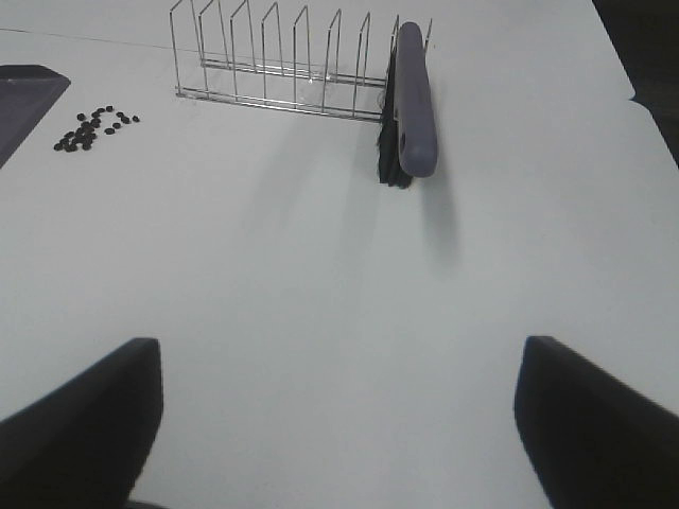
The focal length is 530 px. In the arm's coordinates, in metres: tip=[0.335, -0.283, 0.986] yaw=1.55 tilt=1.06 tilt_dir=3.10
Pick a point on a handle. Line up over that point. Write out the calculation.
Handle: pixel (418, 143)
Where the gripper would land: below the image
Gap right in the image ≈ 0.066 m
Gap up in the image ≈ 0.243 m
Image right, in the arm's axes = (cos(yaw), sin(yaw)) = (cos(1.55), sin(1.55)) = (0.021, 1.000)
Image up, in the arm's axes = (-sin(yaw), cos(yaw)) = (-1.000, 0.021)
Move = gap right × image right + gap up × image up = 0.066 × (0.021, 1.000) + 0.243 × (-1.000, 0.021) = (-0.242, 0.071) m
New position = tip + move = (0.335, -0.283) + (-0.242, 0.071) = (0.093, -0.212) m
Distance to move = √((-0.242)² + 0.071²) = 0.252 m
Lined up before moving (within 0.02 m)? 0.252 ≥ 0.02, so no
